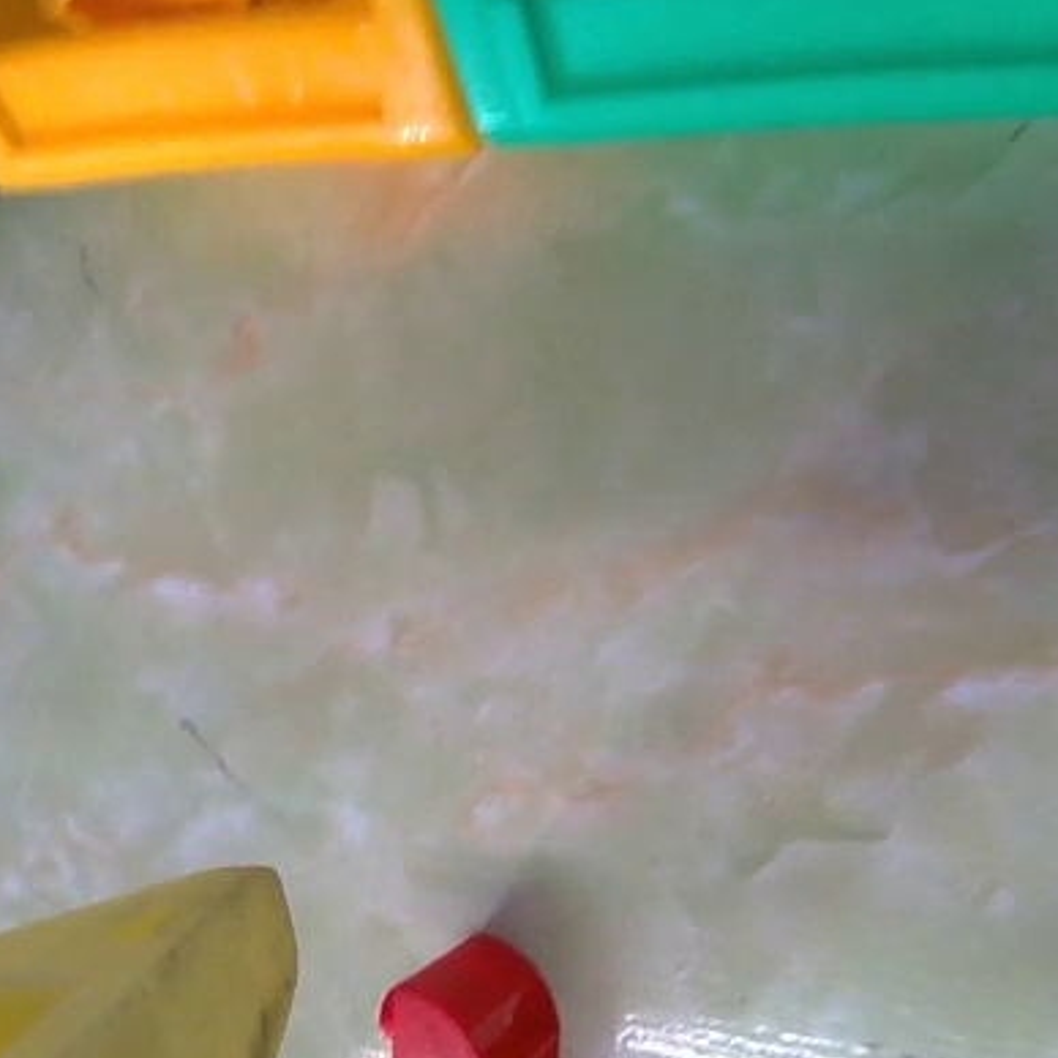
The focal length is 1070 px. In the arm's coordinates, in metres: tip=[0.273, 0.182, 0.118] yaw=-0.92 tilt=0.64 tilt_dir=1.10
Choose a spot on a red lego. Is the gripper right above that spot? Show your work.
Red lego: pixel (475, 1029)
Going straight down, the gripper lands at: (871, 762)
Offset right in the picture: about -0.065 m
Offset up in the picture: about -0.042 m
Picture right, in the arm's axes = (cos(yaw), sin(yaw)) = (cos(-0.92), sin(-0.92)) = (0.606, -0.796)
Picture up, in the arm's axes = (-sin(yaw), cos(yaw)) = (0.796, 0.606)
Move = offset right * picture right + offset up * picture up = -0.065 * (0.606, -0.796) + (-0.042) * (0.796, 0.606) = (-0.073, 0.026) m
New position = tip + move = (0.273, 0.182) + (-0.073, 0.026) = (0.200, 0.208) m
Length of the move = sqrt((-0.073)^2 + 0.026^2) = 0.077 m
Lined up (within 0.02 m)? 0.077 >= 0.02, so no
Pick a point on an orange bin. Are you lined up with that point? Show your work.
Orange bin: pixel (99, 6)
Going straight down, the gripper lands at: (871, 762)
Offset right in the picture: about -0.141 m
Offset up in the picture: about 0.153 m
Picture right, in the arm's axes = (cos(yaw), sin(yaw)) = (cos(-0.92), sin(-0.92)) = (0.606, -0.796)
Picture up, in the arm's axes = (-sin(yaw), cos(yaw)) = (0.796, 0.606)
Move = offset right * picture right + offset up * picture up = -0.141 * (0.606, -0.796) + 0.153 * (0.796, 0.606) = (0.036, 0.205) m
New position = tip + move = (0.273, 0.182) + (0.036, 0.205) = (0.309, 0.387) m
Length of the move = sqrt(0.036^2 + 0.205^2) = 0.208 m
Lined up (within 0.02 m)? 0.208 >= 0.02, so no
